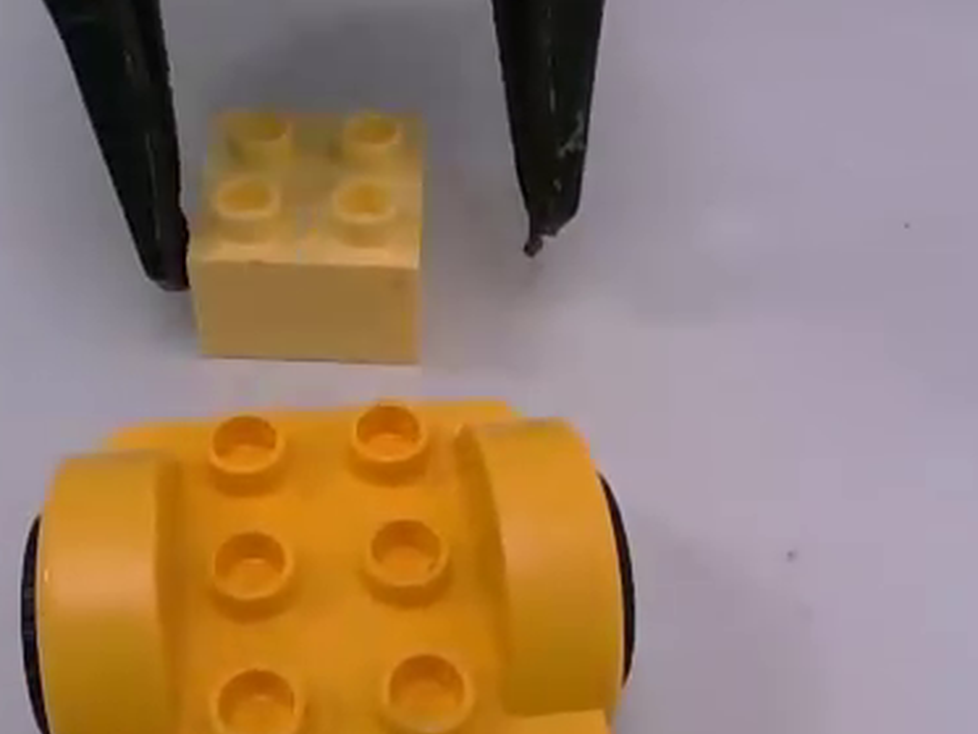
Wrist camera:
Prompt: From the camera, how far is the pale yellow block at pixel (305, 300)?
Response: roughly 6 inches

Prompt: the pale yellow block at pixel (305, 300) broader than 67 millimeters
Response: no

